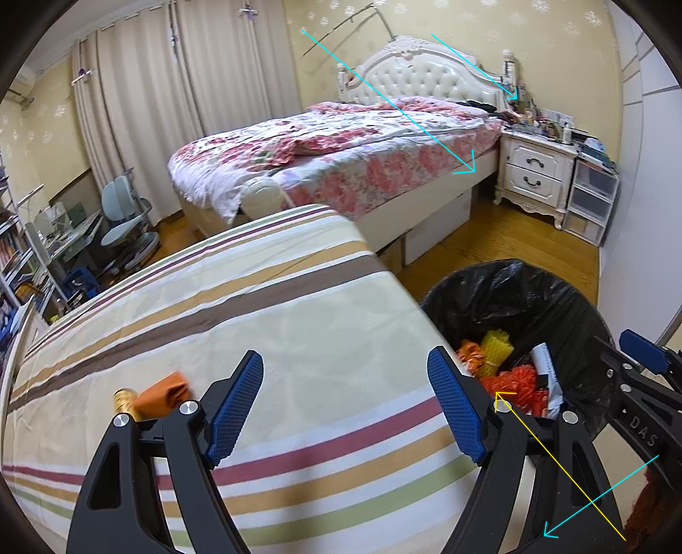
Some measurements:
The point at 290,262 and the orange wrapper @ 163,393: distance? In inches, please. 6.8
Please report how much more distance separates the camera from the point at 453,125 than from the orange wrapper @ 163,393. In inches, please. 33.5
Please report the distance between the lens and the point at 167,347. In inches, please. 7.7
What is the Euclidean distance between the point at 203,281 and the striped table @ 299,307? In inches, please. 5.2
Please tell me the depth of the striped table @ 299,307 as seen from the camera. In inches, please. 8.4
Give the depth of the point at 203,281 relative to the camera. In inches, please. 10.3
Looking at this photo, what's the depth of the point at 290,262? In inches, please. 10.3
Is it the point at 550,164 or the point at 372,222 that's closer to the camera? point at 372,222
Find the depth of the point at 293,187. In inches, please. 22.8
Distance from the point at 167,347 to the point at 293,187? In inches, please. 19.0
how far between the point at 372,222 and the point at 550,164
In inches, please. 51.5
